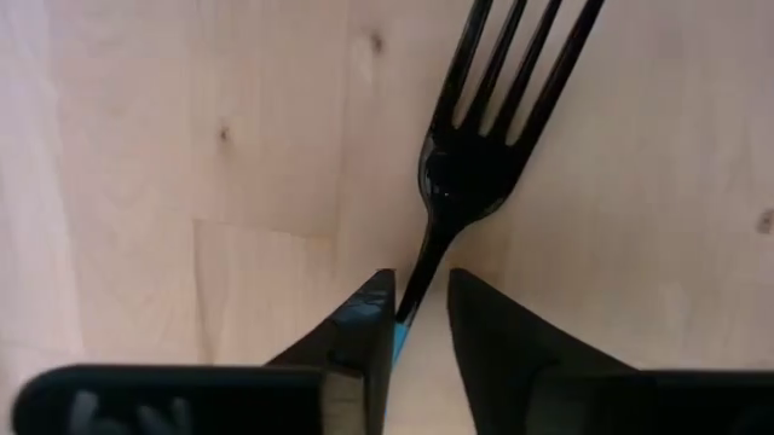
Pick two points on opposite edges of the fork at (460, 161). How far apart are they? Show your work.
Real span ≈ 2.3 cm
Edge pixels: (424, 144), (513, 187)
Apparent span = √((513 - 424)² + (187 - 144)²) = 99 px
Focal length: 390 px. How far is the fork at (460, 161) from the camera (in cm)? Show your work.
Distance = focal length × real span / apparent span = 390 × 2.3 / 99 = 9.1 cm
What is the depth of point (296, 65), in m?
0.096
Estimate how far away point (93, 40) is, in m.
0.107
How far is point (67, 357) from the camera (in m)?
0.138
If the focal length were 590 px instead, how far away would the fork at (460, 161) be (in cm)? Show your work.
Distance = focal length × real span / apparent span = 590 × 2.3 / 99 = 13.7 cm
